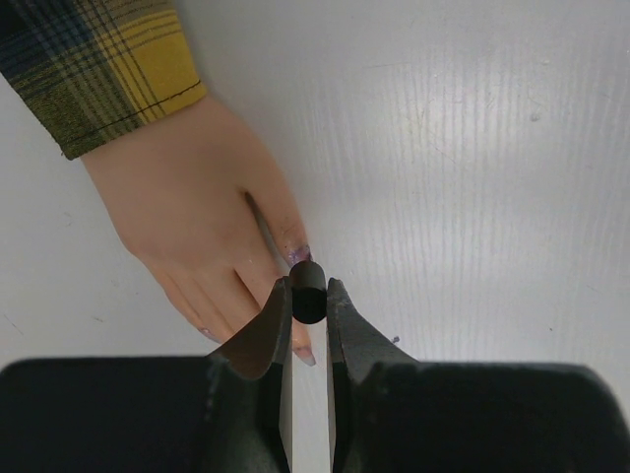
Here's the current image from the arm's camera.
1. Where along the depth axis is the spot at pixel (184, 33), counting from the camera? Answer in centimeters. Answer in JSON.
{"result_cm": 17.4}
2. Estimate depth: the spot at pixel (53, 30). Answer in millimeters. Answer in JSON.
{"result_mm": 134}
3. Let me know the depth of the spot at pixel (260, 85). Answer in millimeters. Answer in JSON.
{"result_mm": 179}
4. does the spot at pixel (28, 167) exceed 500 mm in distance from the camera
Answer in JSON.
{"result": false}
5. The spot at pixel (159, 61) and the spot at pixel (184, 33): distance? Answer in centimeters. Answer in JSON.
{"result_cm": 3.6}
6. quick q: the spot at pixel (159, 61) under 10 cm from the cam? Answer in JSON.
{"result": false}
